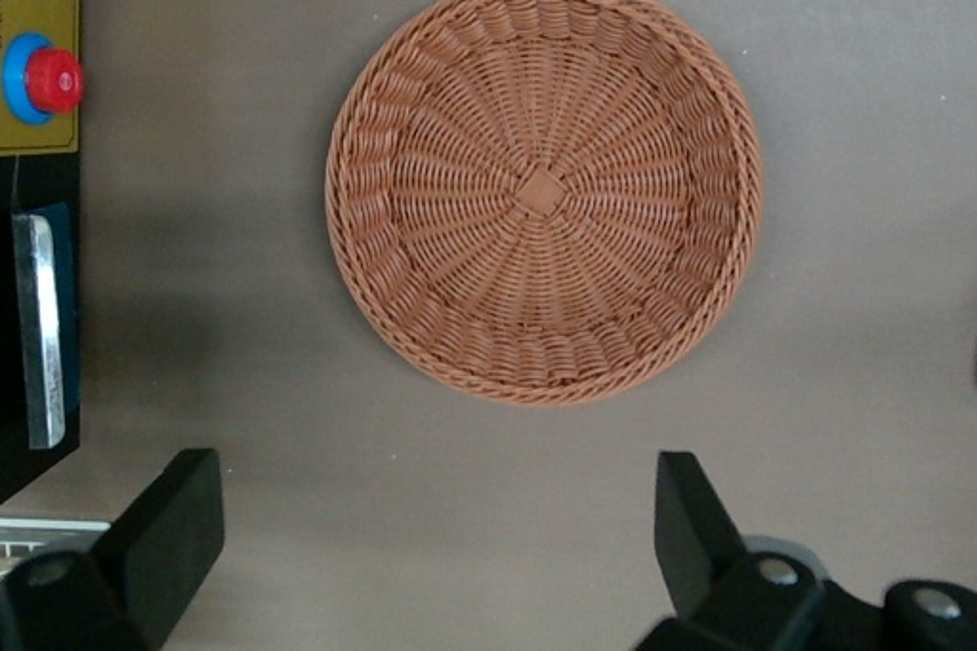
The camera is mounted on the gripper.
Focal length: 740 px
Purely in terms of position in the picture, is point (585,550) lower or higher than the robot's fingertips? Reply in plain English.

Point (585,550) is lower in the picture.

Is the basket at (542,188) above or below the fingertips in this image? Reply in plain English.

In the image, the basket at (542,188) is above the fingertips.

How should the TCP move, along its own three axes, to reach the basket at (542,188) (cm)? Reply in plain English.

Seen from the gripper's frame, the fingertips reach the basket at (542,188) by moving 5 cm to the right, 2 cm up and 38 cm forward.

